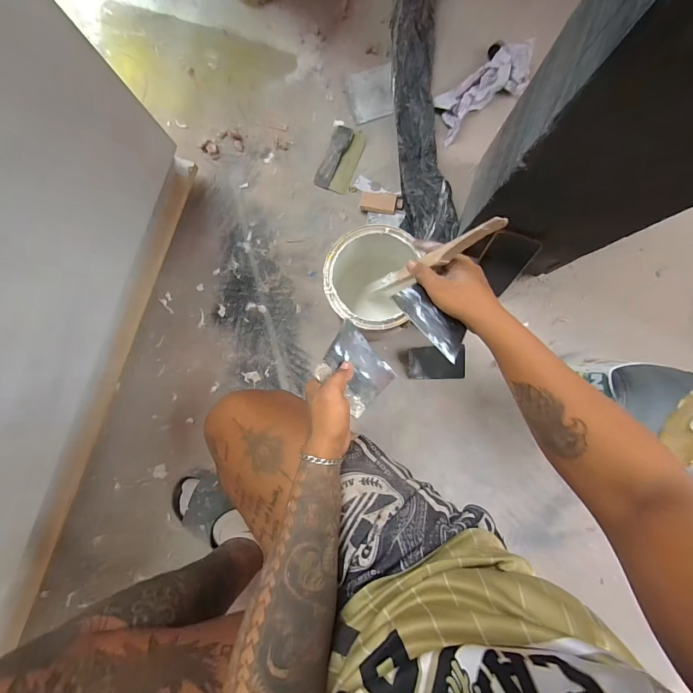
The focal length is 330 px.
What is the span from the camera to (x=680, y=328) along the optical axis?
0.750m

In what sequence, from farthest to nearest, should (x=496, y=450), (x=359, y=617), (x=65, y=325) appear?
1. (x=496, y=450)
2. (x=65, y=325)
3. (x=359, y=617)

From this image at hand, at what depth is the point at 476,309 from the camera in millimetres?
397

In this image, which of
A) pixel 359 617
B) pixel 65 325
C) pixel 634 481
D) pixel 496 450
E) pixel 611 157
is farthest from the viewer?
pixel 496 450

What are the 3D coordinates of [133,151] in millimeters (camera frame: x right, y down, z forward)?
(-359, -328, 561)

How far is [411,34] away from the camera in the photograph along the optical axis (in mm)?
682

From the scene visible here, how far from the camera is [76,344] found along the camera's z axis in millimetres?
592

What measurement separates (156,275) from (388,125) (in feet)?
2.017

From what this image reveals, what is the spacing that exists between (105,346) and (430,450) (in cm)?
70.2

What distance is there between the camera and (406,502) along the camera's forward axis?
413mm

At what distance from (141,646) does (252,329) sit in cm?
53.6

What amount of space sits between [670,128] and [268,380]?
0.730 meters

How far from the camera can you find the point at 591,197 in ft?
1.650

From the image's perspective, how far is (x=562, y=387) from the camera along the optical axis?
0.347 metres

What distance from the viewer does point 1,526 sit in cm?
58.1

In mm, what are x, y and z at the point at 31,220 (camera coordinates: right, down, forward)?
(-431, -173, 456)

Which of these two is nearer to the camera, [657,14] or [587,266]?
[657,14]

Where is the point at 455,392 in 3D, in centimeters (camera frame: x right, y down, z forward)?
(23.4, 9.9, 71.4)

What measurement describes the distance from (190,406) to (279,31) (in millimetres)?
905

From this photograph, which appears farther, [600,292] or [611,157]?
[600,292]

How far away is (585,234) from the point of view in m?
0.533

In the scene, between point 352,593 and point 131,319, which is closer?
point 352,593

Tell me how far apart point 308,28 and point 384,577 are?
1.104m
